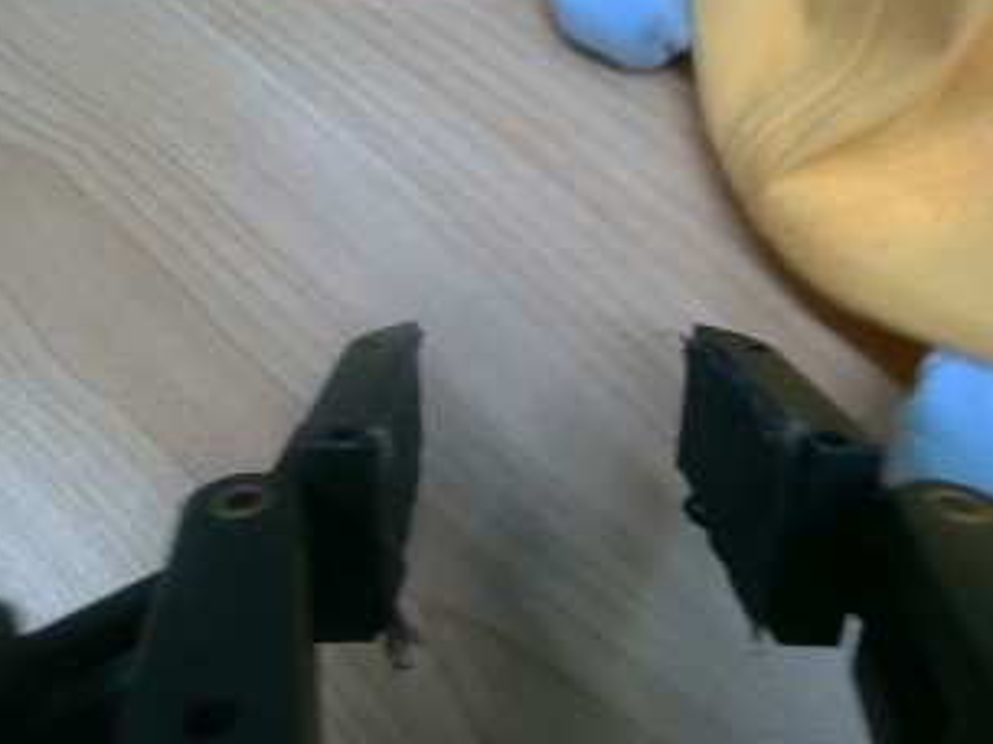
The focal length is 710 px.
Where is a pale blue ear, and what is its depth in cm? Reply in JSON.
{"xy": [618, 1], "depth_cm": 14.7}
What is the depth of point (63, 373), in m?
0.116
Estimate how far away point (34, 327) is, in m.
0.119
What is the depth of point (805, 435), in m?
0.070
